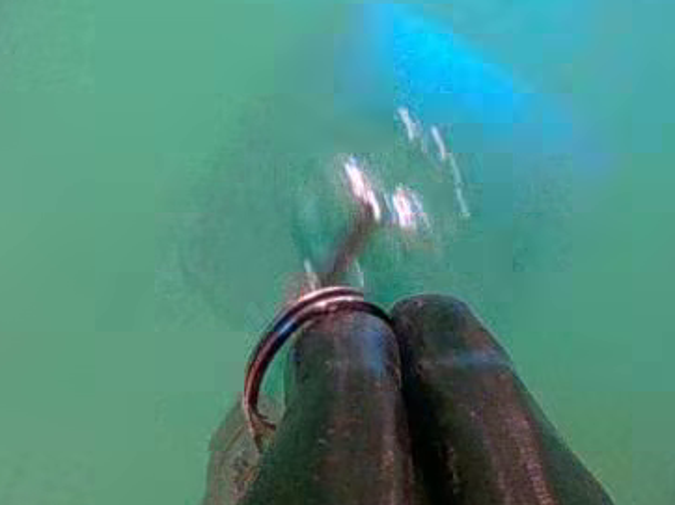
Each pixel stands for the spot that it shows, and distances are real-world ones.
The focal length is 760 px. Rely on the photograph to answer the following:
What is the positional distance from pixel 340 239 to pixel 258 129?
2.2 cm

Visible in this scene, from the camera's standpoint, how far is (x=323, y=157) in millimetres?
123

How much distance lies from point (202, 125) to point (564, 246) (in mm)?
61

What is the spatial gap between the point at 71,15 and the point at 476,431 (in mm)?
94

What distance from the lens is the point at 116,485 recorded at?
4.93 inches

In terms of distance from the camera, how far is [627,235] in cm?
12.1

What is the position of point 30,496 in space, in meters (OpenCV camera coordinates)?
(-0.053, 0.042, 0.127)

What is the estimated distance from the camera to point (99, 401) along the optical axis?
0.125m

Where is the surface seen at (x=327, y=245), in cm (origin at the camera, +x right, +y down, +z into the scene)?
(-0.2, -0.1, 12.3)

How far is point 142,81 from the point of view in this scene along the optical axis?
0.122m

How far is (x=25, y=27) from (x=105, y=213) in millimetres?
33

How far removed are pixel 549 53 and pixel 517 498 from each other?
0.263 ft

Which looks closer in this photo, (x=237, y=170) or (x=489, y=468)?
(x=489, y=468)

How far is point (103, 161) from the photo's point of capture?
124 mm

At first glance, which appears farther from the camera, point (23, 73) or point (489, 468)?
point (23, 73)

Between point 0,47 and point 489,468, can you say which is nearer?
point 489,468

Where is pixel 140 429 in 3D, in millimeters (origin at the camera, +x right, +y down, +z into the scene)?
(-33, 30, 125)

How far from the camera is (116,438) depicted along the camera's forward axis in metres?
0.125

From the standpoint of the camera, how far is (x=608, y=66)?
121mm

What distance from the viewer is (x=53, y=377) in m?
0.125
